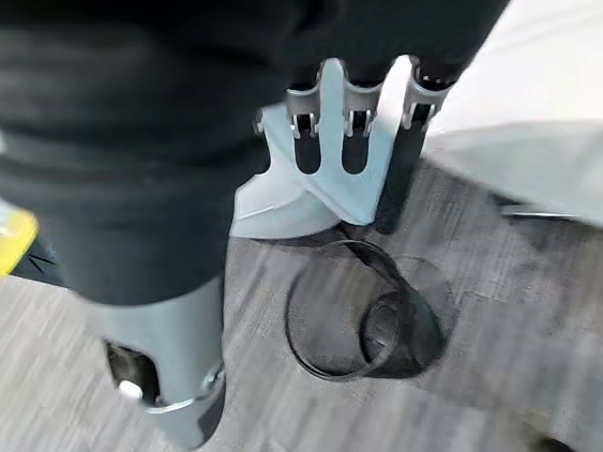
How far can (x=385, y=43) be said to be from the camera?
0.223ft

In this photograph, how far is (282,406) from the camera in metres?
0.775

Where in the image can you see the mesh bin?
(344, 314)

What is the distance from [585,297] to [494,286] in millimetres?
136

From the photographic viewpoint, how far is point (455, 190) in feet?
2.557

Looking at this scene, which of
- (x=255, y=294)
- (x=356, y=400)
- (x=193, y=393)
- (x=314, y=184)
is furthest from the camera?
(x=255, y=294)

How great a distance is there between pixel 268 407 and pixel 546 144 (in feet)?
2.541

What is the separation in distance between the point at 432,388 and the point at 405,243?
0.991 feet

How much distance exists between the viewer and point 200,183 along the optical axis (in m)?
0.052

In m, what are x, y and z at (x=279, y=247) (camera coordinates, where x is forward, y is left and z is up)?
(0.970, 0.066, -0.064)

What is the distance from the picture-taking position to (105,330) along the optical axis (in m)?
0.057

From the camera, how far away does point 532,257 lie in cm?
65.5

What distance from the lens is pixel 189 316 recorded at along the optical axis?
62 millimetres

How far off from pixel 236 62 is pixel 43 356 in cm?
177.4

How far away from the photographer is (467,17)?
6.3 centimetres

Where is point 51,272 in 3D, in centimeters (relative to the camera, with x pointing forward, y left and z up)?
(132.8, 100.7, -18.8)

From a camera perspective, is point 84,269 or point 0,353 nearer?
point 84,269

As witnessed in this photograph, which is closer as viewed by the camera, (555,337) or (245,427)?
(555,337)
